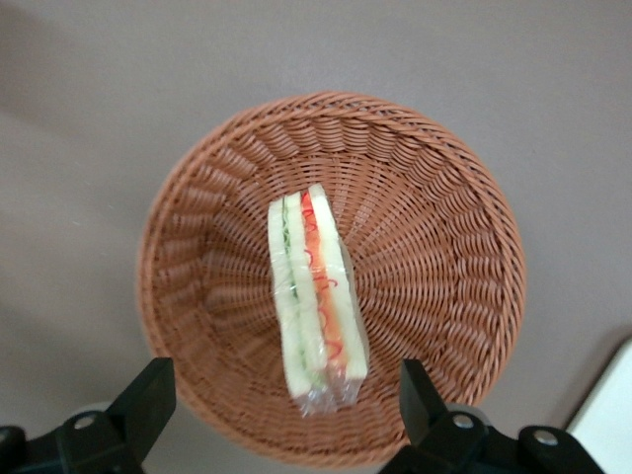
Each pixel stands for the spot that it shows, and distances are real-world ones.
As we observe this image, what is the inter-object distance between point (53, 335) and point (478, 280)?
1.260ft

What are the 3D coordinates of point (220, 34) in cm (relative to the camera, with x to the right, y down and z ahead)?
(-8.0, -17.0, 31.2)

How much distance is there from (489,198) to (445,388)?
15.5 cm

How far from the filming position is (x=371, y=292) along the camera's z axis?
32.5 cm

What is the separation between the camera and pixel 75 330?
0.357 m

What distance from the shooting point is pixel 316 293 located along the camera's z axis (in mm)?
242

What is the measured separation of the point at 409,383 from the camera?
129 mm

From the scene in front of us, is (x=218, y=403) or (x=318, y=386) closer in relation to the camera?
(x=318, y=386)

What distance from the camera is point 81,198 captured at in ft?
1.107

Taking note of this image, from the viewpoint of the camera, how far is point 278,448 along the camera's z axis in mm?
311

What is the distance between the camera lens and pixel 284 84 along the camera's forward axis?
0.316 metres

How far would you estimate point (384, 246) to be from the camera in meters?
0.319

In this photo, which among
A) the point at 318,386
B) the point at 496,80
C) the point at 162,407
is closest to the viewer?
the point at 162,407

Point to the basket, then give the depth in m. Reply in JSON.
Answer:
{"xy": [444, 268], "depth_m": 0.318}

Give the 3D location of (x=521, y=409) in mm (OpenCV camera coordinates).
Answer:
(189, 156, 354)

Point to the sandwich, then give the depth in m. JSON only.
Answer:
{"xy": [311, 297], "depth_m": 0.241}

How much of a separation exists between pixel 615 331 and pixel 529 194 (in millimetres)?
149

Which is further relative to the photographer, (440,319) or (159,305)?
(440,319)

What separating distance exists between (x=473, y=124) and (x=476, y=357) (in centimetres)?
18.8
